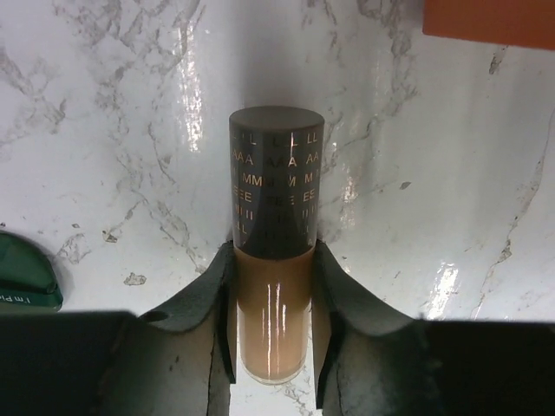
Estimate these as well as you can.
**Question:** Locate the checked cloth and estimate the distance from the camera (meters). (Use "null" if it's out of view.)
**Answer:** null

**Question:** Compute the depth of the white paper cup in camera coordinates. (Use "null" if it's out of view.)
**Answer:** null

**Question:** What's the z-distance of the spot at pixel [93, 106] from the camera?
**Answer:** about 0.120 m

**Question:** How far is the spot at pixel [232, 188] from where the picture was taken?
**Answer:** about 0.118 m

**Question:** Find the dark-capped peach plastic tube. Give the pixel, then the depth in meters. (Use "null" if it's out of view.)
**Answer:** [275, 174], 0.106 m

